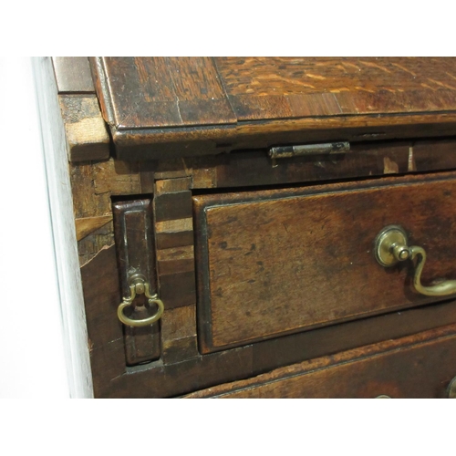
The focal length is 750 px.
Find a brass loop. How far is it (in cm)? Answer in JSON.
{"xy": [150, 301], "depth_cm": 56.6}
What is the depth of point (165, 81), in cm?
54.7
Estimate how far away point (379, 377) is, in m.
0.665
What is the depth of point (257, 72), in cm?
57.6
